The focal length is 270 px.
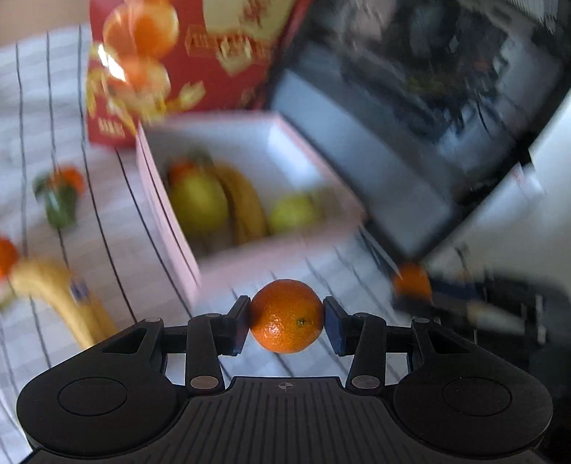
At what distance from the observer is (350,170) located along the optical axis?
0.341 meters

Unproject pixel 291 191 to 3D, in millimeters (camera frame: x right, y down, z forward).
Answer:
(8, -55, 373)

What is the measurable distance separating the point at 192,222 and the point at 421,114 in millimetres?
368

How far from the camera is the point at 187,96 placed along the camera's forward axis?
11.20 inches

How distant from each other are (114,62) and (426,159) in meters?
0.400

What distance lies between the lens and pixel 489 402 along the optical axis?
0.139ft

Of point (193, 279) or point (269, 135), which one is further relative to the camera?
point (269, 135)

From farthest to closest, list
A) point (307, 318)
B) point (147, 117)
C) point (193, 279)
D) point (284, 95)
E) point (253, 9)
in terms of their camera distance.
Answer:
point (284, 95), point (147, 117), point (253, 9), point (193, 279), point (307, 318)

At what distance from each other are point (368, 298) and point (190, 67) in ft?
1.113

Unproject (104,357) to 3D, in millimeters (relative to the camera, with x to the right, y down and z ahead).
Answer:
(-53, 36, 61)

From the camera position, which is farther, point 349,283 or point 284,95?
point 284,95

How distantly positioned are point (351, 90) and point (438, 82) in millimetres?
145

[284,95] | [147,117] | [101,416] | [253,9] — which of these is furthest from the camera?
[284,95]

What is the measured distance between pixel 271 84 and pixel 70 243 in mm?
362

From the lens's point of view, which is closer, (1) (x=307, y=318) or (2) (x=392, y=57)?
(1) (x=307, y=318)

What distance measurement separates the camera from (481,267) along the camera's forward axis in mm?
399

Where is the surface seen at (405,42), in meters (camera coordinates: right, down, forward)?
(0.143, -0.226, 0.246)

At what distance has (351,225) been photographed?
29.8cm

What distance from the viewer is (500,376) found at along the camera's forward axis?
5.0 cm

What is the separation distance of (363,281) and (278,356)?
146 millimetres

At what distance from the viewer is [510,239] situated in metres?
0.348

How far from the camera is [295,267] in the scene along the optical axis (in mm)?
297

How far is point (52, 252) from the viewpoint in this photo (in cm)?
19.9
